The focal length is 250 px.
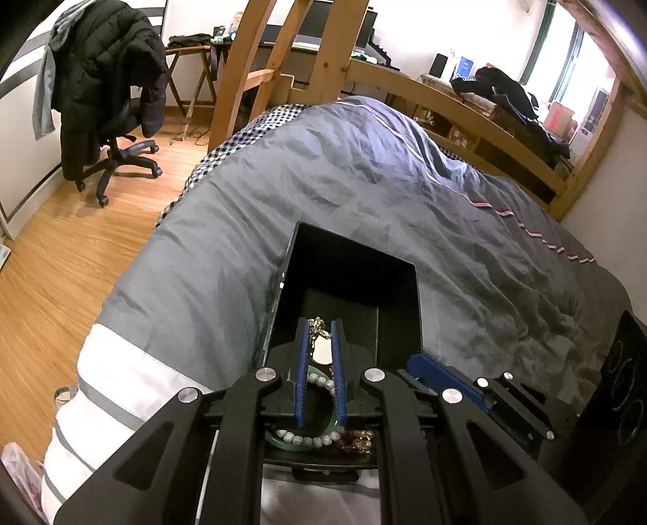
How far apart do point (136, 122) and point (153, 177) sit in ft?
1.180

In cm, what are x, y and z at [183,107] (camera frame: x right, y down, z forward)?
(-118.5, -139.1, 156.4)

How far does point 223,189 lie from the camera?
0.230m

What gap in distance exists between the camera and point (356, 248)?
211 millimetres

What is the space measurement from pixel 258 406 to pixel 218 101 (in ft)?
1.745

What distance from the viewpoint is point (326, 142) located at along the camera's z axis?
310 mm

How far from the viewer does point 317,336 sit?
0.700ft

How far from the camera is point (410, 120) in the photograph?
1.545 ft

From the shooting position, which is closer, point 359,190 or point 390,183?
point 359,190

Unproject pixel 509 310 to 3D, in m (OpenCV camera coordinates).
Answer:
(0.283, 0.063, 0.294)

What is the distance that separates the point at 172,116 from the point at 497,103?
7.546 ft

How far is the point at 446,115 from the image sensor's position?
1.964 ft

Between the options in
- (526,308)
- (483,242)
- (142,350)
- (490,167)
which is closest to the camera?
(142,350)

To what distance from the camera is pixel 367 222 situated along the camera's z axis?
283 mm

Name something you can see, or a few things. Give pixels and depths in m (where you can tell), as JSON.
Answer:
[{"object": "open black jewelry box", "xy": [404, 299], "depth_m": 0.217}, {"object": "gold chain necklace", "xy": [318, 329]}]

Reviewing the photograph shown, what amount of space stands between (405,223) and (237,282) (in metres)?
0.237

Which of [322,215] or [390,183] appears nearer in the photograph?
[322,215]

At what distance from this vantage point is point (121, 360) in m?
0.113
